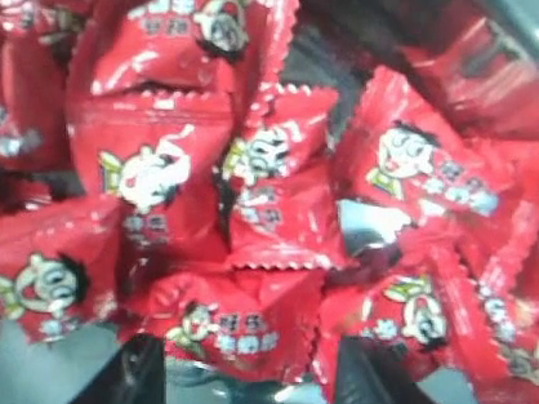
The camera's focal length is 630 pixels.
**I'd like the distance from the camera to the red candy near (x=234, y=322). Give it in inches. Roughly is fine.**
About 5 inches

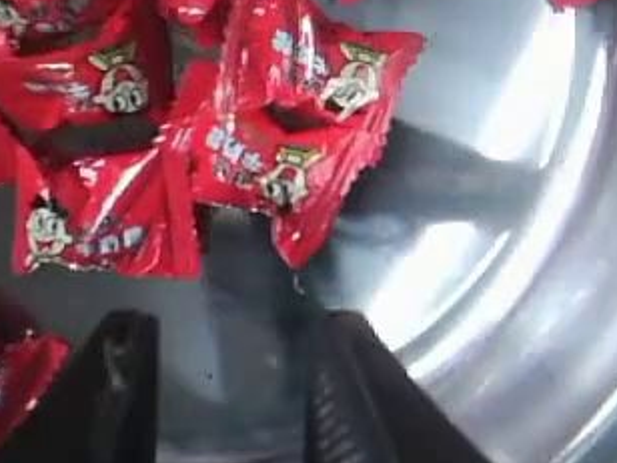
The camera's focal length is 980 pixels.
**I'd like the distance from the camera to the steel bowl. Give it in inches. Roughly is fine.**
About 8 inches

